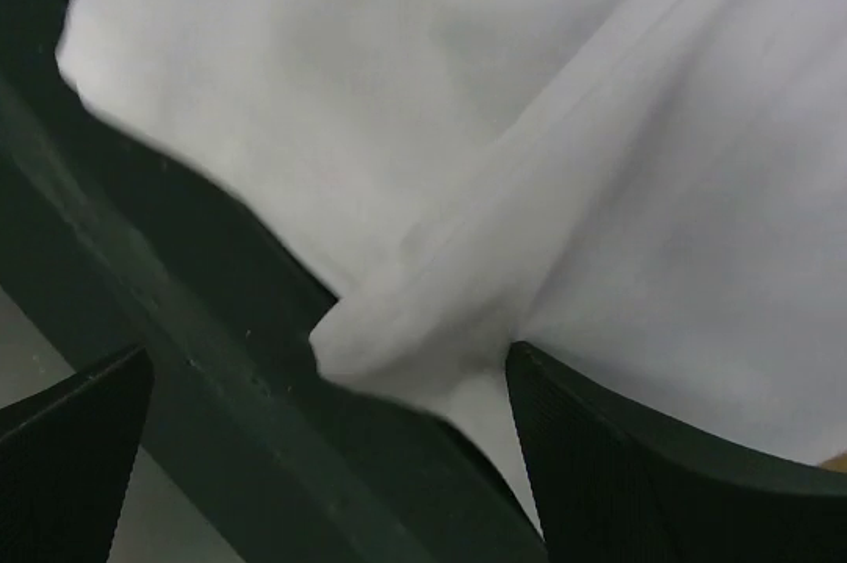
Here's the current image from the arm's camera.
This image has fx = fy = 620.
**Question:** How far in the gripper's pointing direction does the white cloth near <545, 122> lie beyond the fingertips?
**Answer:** 0.020 m

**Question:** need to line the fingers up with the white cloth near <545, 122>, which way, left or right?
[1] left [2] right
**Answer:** 2

